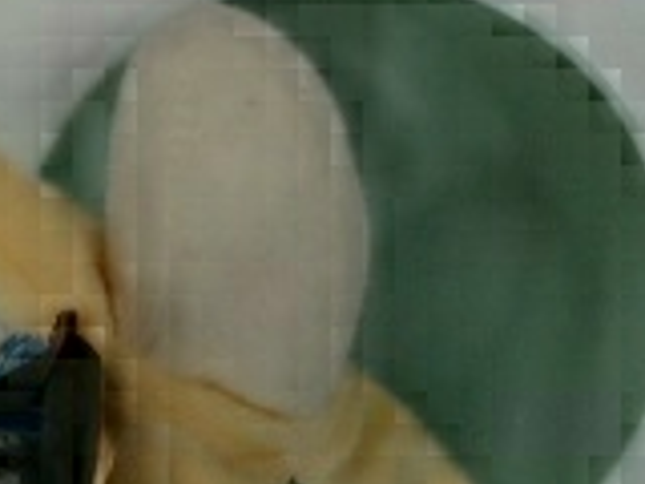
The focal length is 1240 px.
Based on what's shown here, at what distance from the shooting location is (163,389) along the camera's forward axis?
178 mm

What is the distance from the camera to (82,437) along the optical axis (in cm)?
13.2

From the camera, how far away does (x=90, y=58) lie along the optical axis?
11.12 inches

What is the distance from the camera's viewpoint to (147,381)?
178mm

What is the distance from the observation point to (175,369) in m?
0.179

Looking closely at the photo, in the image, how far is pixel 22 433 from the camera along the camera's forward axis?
0.125 m

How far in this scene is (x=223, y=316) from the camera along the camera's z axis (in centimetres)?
18.3

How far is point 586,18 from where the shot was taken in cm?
29.8

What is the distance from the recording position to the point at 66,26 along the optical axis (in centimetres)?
28.2
